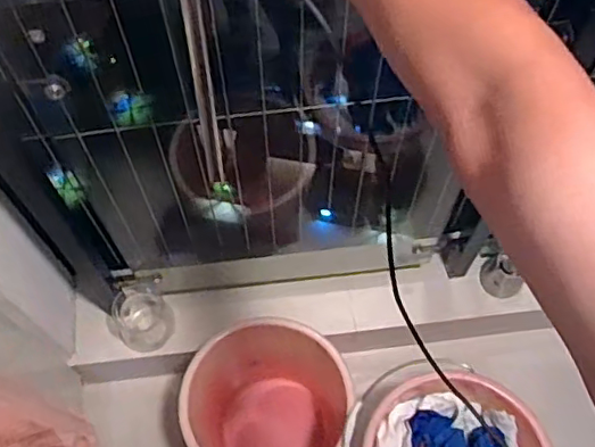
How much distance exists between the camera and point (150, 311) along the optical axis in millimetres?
1482

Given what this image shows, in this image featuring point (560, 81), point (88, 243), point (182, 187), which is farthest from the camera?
point (182, 187)

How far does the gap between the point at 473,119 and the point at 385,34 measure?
0.288 ft

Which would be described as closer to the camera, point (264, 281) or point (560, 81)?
point (560, 81)

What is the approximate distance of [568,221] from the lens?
304mm

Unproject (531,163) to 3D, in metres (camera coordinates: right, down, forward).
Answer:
(0.120, -0.031, 0.331)

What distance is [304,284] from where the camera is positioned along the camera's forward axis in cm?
156.0

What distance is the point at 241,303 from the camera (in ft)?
5.067

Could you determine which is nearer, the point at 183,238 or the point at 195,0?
the point at 195,0

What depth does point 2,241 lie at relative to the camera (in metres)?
1.165

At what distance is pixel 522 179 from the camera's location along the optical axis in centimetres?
33.0

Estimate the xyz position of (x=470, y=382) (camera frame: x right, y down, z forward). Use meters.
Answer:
(0.358, 0.331, 1.316)

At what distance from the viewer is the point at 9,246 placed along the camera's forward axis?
3.897 feet

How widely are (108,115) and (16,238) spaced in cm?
34.9

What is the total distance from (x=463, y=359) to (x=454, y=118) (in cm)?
100.7

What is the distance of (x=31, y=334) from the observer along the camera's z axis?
48.39 inches

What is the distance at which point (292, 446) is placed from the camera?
1547 millimetres

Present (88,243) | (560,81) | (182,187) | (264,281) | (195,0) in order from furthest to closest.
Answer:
1. (264,281)
2. (182,187)
3. (88,243)
4. (195,0)
5. (560,81)

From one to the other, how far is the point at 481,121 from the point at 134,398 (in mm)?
1357

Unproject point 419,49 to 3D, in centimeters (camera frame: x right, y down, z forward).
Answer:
(7.3, -10.5, 39.2)

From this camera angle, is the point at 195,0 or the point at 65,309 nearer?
the point at 195,0

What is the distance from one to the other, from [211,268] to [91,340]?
32.7 centimetres

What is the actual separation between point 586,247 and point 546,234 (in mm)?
21
